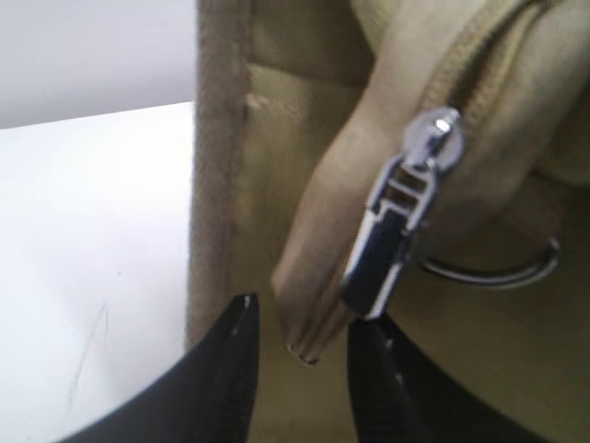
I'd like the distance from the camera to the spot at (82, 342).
Maybe 20.5 cm.

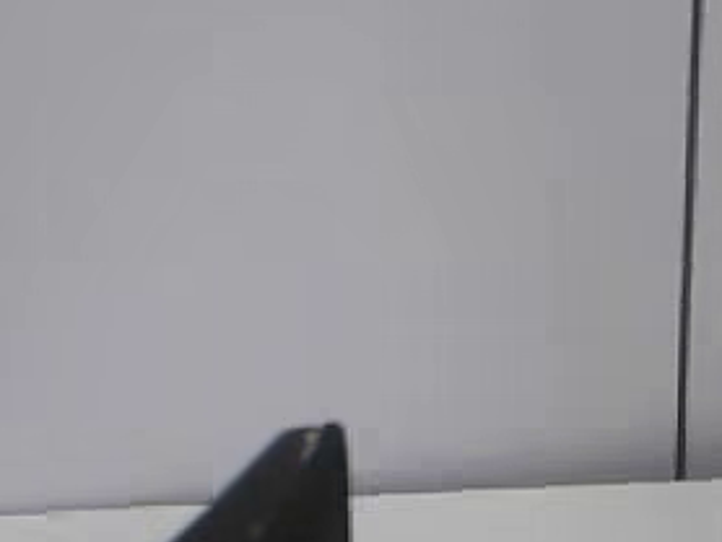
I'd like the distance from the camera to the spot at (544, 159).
Maybe 55.3 cm.

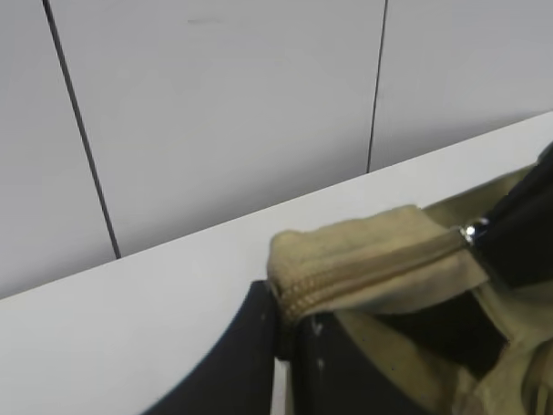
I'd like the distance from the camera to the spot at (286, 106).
Maybe 52.7 cm.

